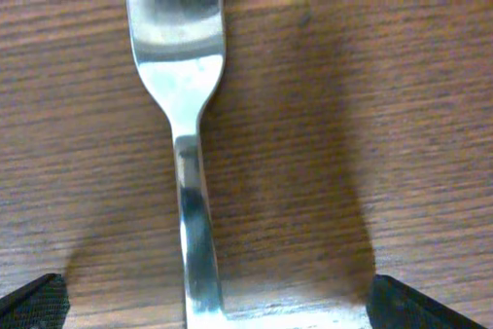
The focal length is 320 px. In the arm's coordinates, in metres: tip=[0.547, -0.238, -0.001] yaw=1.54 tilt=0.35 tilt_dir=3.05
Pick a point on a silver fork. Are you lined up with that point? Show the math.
Silver fork: at (176, 25)
Spot straight below the gripper: (213, 288)
Gap right in the image ≈ -0.011 m
Gap up in the image ≈ 0.076 m
Image right, in the arm's axes = (cos(yaw), sin(yaw)) = (cos(1.54), sin(1.54)) = (0.031, 1.000)
Image up, in the arm's axes = (-sin(yaw), cos(yaw)) = (-1.000, 0.031)
Move = gap right × image right + gap up × image up = -0.011 × (0.031, 1.000) + 0.076 × (-1.000, 0.031) = (-0.076, -0.009) m
Goal = tip + move = (0.547, -0.238) + (-0.076, -0.009) = (0.471, -0.247) m
Distance to move = √((-0.076)² + (-0.009)²) = 0.077 m
Lined up (within 0.02 m)? 0.077 ≥ 0.02, so no
